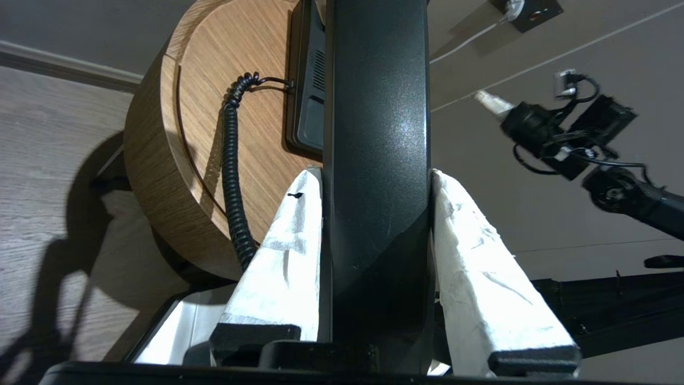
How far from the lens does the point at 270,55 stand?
0.43 metres

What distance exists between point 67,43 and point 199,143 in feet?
1.76

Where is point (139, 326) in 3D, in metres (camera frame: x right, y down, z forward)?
(-0.456, 0.285, 0.768)

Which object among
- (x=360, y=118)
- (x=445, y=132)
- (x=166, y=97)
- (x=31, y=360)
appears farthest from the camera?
(x=445, y=132)

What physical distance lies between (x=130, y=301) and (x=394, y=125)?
885mm

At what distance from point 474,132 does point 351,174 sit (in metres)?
1.08

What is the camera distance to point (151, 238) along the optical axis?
2.743ft

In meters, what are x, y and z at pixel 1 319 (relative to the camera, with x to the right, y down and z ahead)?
(-0.627, 0.221, 0.634)

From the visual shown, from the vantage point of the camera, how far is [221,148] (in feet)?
1.20

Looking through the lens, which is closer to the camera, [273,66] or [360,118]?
[360,118]

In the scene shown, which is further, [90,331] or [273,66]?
[90,331]

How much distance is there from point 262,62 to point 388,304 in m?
0.39

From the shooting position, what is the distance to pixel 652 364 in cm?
69.2

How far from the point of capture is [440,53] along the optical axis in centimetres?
88.4

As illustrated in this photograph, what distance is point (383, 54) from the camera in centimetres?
10.2

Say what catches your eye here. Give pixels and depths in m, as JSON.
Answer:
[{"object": "phone handset", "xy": [374, 134], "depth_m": 0.100}]

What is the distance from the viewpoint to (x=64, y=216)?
0.72 metres

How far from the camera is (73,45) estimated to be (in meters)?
0.66
